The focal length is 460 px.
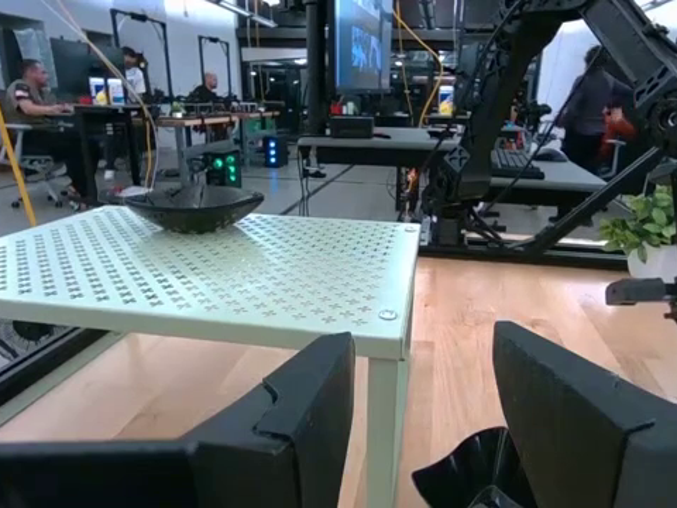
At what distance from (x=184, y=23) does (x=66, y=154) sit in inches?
64.88

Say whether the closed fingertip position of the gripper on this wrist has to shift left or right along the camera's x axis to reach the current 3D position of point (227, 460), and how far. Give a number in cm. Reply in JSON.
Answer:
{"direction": "left", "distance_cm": 3.0}

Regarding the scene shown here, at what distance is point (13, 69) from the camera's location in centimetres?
392.0

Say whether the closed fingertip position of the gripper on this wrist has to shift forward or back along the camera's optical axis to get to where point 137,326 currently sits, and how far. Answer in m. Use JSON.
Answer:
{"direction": "forward", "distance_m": 0.139}

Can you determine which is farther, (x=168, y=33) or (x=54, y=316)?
(x=168, y=33)

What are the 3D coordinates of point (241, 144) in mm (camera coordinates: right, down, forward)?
(-937, -1072, 4587)

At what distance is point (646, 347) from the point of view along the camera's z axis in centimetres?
46.3

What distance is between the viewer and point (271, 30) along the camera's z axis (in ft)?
14.87

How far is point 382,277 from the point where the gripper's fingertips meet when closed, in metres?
0.19

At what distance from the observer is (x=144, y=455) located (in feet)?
0.12

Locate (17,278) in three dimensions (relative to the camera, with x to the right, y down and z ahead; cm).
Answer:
(-19.3, 1.5, 29.0)

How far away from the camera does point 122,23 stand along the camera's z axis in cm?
403.5

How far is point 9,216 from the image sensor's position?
3.80 meters

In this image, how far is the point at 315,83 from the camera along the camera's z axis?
1.19m

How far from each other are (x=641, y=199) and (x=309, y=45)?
862 mm

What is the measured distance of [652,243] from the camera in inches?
23.72

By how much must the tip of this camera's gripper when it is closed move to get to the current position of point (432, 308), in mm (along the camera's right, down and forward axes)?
(98, 48, 456)

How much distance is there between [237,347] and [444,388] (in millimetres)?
214

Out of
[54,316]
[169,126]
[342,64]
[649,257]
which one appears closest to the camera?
[54,316]

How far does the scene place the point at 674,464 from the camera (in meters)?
0.05

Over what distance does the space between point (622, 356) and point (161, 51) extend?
4.64 metres

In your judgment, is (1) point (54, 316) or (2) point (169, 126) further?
(2) point (169, 126)

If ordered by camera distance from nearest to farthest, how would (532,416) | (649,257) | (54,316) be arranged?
(532,416)
(54,316)
(649,257)

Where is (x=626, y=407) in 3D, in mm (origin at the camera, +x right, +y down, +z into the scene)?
(41, 22, 61)

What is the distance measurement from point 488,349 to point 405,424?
15.2cm

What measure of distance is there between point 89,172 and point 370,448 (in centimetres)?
388.7

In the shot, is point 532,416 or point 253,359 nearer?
point 532,416
